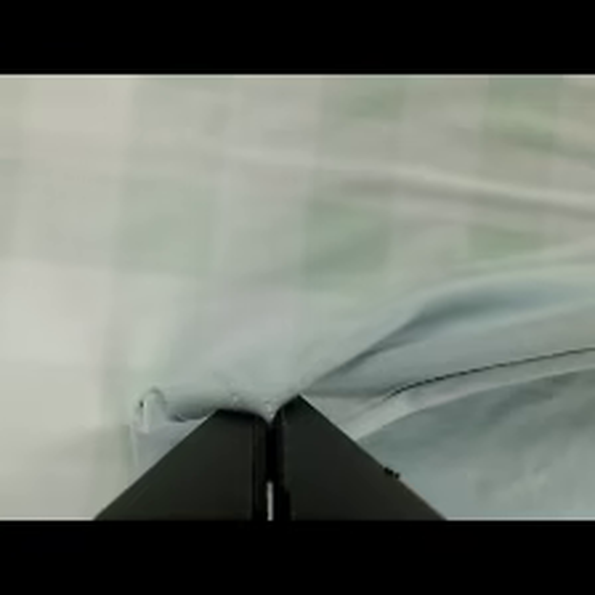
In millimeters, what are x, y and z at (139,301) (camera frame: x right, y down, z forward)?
(-57, -3, 263)

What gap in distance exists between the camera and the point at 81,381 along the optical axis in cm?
25.8

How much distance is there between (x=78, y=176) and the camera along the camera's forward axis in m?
0.26

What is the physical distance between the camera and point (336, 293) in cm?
28.1

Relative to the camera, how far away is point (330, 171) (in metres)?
0.28

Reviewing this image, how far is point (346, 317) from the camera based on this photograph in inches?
11.14

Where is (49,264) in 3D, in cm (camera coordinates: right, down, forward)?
(-9.1, -1.7, 25.5)

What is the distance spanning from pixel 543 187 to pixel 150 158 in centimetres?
18.4

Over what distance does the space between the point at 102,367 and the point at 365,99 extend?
163 millimetres

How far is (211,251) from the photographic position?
26.9 centimetres

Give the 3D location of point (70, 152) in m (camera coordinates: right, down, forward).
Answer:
(-0.083, -0.062, 0.256)

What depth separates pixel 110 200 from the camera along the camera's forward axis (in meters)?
0.26

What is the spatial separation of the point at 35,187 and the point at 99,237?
0.03 m

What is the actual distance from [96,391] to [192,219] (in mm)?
81

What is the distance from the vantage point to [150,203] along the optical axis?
0.26m

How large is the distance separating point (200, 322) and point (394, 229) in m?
0.10

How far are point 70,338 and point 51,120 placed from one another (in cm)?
8.8

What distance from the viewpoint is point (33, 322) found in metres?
0.25
